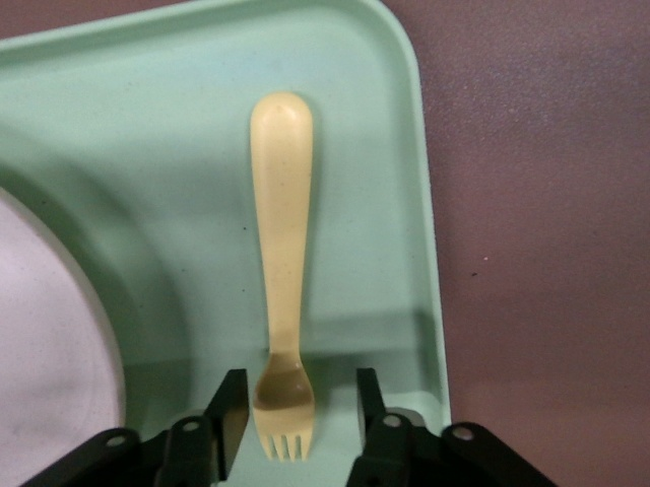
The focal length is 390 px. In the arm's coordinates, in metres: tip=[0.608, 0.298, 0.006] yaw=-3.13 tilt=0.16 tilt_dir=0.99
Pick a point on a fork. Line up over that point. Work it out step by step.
Fork: at (280, 121)
Spot straight below the gripper: (301, 388)
Offset right in the picture: about -0.003 m
Offset up in the picture: about 0.107 m
Picture right, in the arm's axes = (cos(yaw), sin(yaw)) = (cos(-3.13), sin(-3.13)) = (-1.000, -0.012)
Picture up, in the arm's axes = (-sin(yaw), cos(yaw)) = (0.012, -1.000)
Move = offset right * picture right + offset up * picture up = -0.003 * (-1.000, -0.012) + 0.107 * (0.012, -1.000) = (0.004, -0.107) m
New position = tip + move = (0.608, 0.298) + (0.004, -0.107) = (0.612, 0.191) m
Distance to move = sqrt(0.004^2 + (-0.107)^2) = 0.107 m
Lined up before the move (within 0.02 m)? 0.107 >= 0.02, so no
